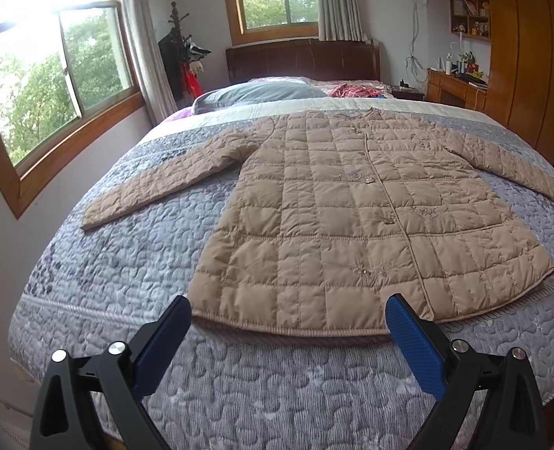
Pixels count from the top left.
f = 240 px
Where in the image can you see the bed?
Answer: (104, 274)
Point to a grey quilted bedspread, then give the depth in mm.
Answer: (289, 384), 180 mm
